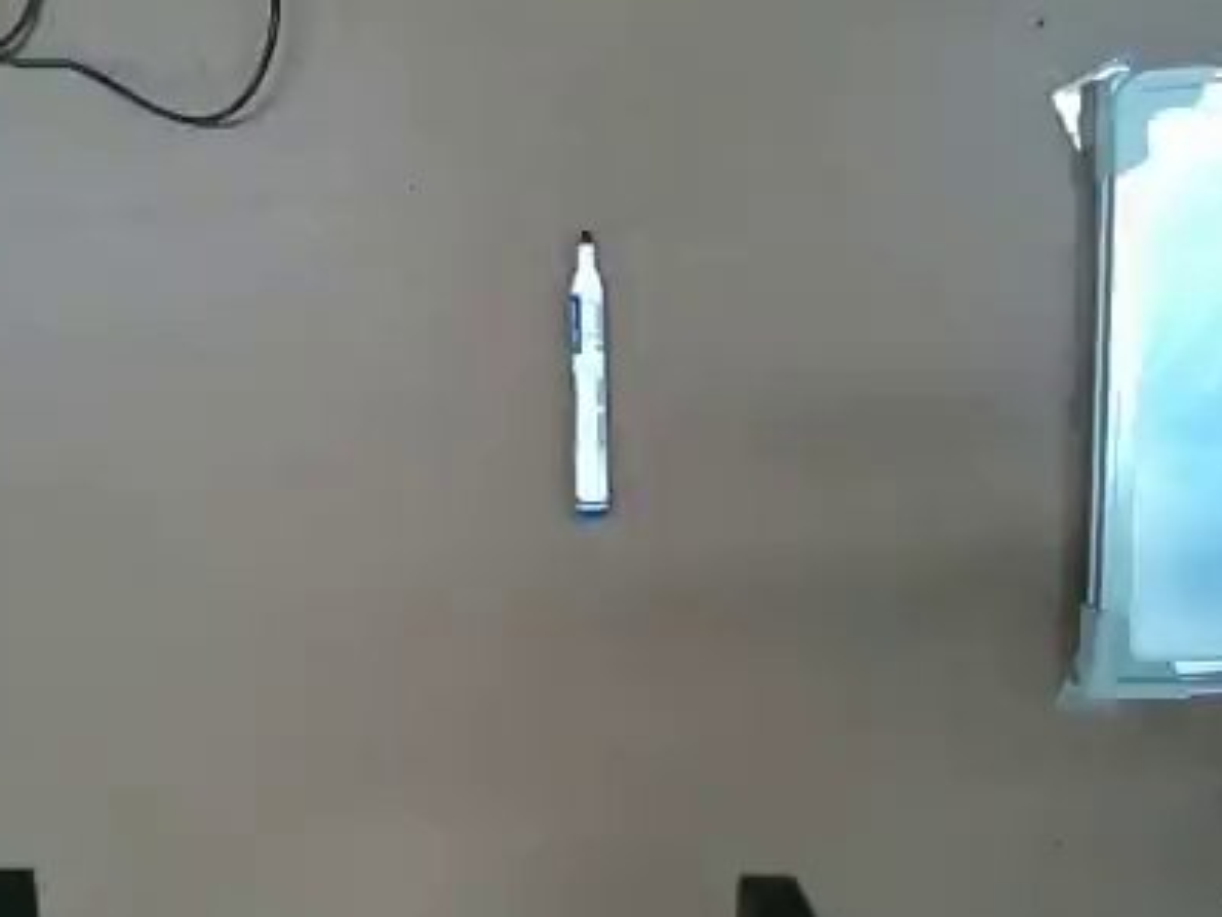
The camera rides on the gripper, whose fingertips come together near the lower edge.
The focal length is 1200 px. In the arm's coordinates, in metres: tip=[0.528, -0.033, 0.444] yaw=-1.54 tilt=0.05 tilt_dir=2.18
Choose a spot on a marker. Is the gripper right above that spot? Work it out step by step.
Marker: pixel (586, 287)
Where the gripper would land: (491, 473)
Gap right in the image ≈ 0.046 m
Gap up in the image ≈ 0.090 m
Image right, in the arm's axes = (cos(yaw), sin(yaw)) = (cos(-1.54), sin(-1.54)) = (0.031, -1.000)
Image up, in the arm's axes = (-sin(yaw), cos(yaw)) = (1.000, 0.031)
Move = gap right × image right + gap up × image up = 0.046 × (0.031, -1.000) + 0.090 × (1.000, 0.031) = (0.091, -0.043) m
Goal = tip + move = (0.528, -0.033) + (0.091, -0.043) = (0.619, -0.076) m
Length of the move = √(0.091² + (-0.043)²) = 0.101 m
Lined up (within 0.02 m)? 0.101 ≥ 0.02, so no
